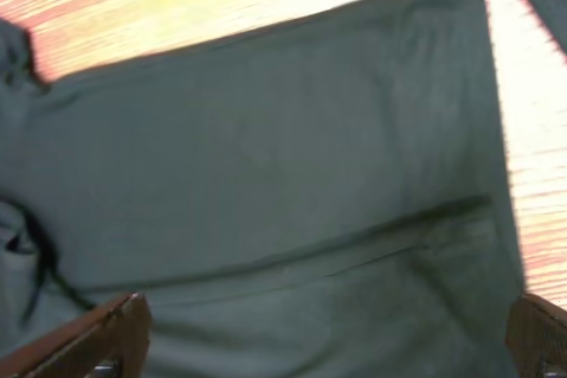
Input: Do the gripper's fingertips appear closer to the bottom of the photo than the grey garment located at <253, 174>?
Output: yes
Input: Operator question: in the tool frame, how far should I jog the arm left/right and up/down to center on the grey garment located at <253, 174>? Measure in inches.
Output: left by 2.4 / down by 2.2
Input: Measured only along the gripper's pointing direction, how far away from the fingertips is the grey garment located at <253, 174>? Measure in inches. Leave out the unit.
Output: 8.0
